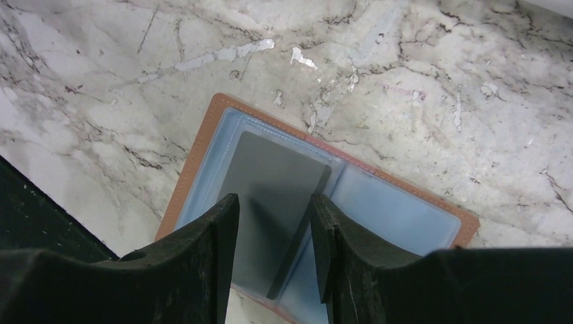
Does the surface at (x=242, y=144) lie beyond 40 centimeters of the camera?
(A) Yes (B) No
B
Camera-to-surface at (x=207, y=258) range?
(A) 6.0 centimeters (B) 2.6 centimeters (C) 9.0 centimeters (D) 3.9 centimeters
C
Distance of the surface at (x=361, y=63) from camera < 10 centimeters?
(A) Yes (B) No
B
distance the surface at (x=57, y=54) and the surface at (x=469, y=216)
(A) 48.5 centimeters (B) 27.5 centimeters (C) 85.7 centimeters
B
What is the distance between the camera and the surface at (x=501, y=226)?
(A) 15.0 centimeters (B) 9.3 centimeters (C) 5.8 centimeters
A
